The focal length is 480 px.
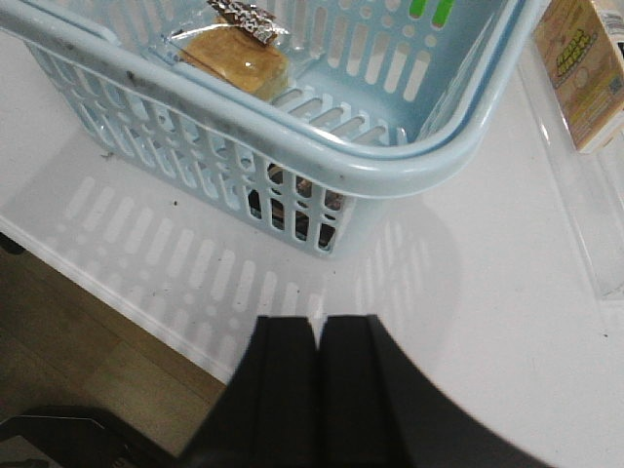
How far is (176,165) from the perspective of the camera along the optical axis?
1.161 ft

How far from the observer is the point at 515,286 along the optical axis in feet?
1.28

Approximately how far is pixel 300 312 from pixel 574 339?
0.694 feet

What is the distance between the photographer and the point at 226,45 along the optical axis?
410 millimetres

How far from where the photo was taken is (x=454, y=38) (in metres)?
0.36

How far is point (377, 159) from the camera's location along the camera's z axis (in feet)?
0.69

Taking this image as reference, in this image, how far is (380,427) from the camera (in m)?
0.08

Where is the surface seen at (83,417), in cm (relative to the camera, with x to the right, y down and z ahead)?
(-47.3, 40.9, 101.5)

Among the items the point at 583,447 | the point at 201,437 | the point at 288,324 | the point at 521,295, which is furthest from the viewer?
the point at 521,295

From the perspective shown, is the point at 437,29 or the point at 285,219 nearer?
the point at 285,219

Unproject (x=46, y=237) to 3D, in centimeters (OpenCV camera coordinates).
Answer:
(-20.5, 1.2, 37.7)

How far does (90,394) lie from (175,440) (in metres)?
0.21

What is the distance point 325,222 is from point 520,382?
0.19m

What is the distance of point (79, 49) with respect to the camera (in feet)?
0.75

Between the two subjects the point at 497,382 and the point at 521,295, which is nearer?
the point at 497,382

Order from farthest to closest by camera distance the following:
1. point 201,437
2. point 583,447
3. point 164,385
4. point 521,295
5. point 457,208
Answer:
point 164,385 → point 457,208 → point 521,295 → point 583,447 → point 201,437

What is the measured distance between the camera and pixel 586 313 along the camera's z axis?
383 millimetres

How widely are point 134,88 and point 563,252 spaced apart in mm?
357

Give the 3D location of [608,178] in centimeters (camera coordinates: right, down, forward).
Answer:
(27.6, -4.0, 44.5)

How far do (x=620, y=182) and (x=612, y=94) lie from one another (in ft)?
0.29

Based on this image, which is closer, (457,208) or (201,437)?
(201,437)

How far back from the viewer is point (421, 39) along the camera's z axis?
380 mm

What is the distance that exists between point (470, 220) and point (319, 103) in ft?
0.57
